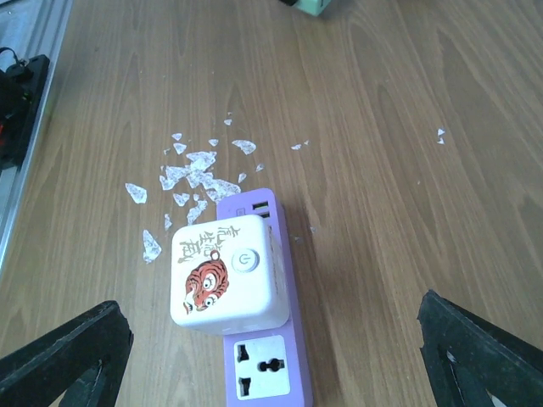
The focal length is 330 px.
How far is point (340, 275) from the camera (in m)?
0.250
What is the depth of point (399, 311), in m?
0.229
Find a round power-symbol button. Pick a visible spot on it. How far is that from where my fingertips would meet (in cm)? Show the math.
Where the fingertips would meet: pixel (274, 318), depth ≈ 9.6 cm
Round power-symbol button: pixel (246, 258), depth ≈ 17.4 cm
Forward = object depth - fingertip depth = 17.4 - 9.6 = 7.8 cm
Right of the fingertips ≈ -1.4 cm
Down from the fingertips ≈ -0.5 cm
Total distance = √(forward² + right² + down²) = √(7.8² + (-1.4)² + (-0.5)²) = 7.9 cm
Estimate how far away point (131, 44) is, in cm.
46.0
